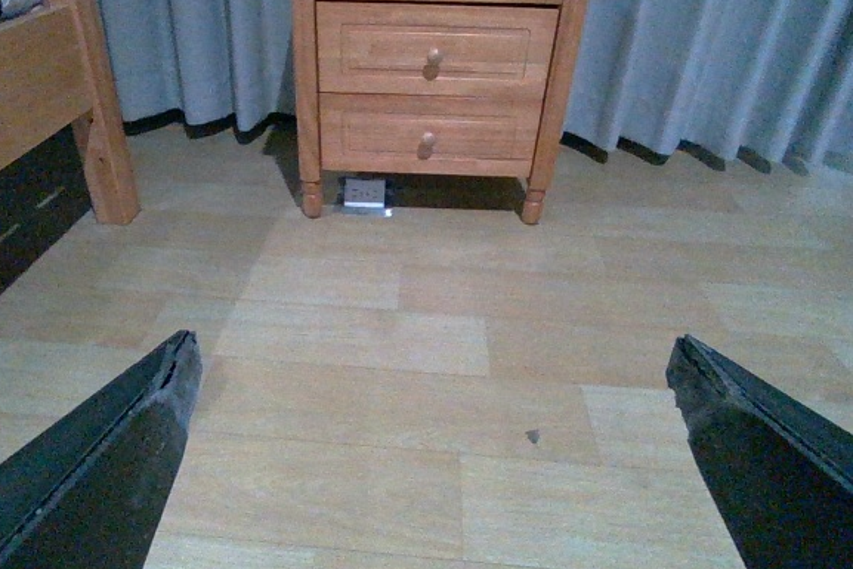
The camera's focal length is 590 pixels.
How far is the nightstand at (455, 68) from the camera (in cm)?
94.5
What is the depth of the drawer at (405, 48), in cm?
93.6
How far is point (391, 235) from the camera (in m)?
1.085
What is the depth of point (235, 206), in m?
1.163
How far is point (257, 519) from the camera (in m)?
0.612
